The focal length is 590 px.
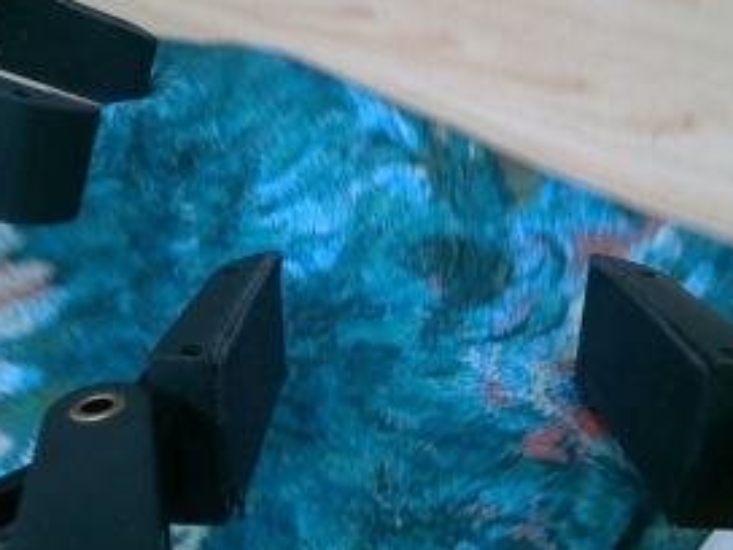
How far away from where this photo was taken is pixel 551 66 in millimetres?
184

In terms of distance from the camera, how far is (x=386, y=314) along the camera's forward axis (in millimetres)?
121

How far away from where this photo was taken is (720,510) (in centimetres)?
6.7

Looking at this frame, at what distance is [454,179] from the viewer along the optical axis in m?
0.128

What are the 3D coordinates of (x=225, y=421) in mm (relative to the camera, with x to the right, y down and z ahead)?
(-16, 17, 69)

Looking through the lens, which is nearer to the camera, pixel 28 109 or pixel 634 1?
pixel 28 109

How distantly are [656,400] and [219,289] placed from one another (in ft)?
0.197

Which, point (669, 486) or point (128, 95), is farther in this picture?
point (128, 95)

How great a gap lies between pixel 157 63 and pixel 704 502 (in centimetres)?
16.3

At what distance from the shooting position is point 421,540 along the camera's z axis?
0.301 feet

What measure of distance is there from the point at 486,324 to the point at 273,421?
0.148 ft

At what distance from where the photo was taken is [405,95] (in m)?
0.186

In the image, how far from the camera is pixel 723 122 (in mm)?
160

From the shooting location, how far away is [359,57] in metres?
0.201

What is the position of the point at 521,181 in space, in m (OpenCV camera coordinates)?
(0.033, -0.020, 0.124)

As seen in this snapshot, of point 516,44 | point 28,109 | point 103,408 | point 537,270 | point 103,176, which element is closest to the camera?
point 103,408

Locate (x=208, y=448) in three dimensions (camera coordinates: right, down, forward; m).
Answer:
(-0.018, 0.020, 0.069)

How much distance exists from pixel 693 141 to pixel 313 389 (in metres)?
0.124

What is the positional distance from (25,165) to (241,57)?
0.077 meters

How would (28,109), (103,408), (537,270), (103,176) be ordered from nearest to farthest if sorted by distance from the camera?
(103,408) → (28,109) → (537,270) → (103,176)

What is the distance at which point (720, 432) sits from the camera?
6.4cm

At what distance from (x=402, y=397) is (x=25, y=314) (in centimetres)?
9.0

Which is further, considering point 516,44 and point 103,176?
point 516,44
